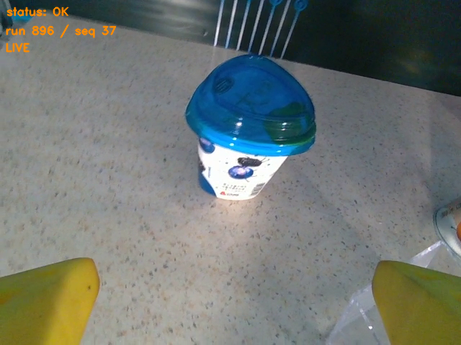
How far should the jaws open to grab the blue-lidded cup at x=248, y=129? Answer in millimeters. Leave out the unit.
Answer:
105
